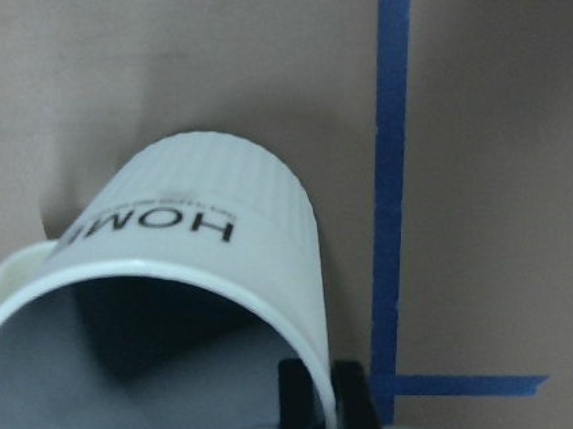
The wall at pixel [327, 412] — depth? I need it in cm. Reply in plain English.
From where the picture was taken, the wall at pixel [327, 412] is about 13.9 centimetres away.
Find the depth of the spot at [560, 106]. I need it in cm. Reply in plain English.
The z-distance from the camera to the spot at [560, 106] is 22.7 centimetres.
What's the camera's distance to the spot at [170, 186]? I need it in cm. Reply in plain English.
The camera sees the spot at [170, 186] at a depth of 16.8 centimetres.
Find the distance between the spot at [488, 383] and the camera. I need it in cm. Reply in plain English.
The depth of the spot at [488, 383] is 27.2 centimetres.
